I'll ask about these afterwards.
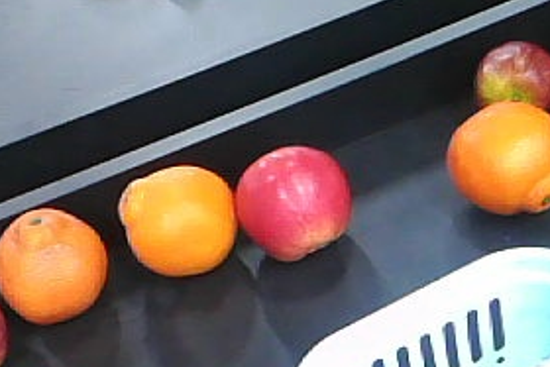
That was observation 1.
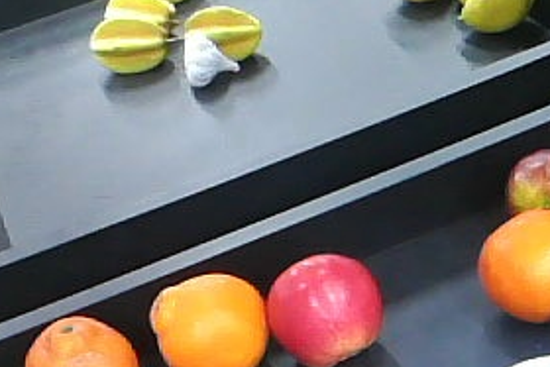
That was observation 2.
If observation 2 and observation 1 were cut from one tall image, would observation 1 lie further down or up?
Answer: down
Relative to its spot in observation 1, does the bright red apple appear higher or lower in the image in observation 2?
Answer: lower
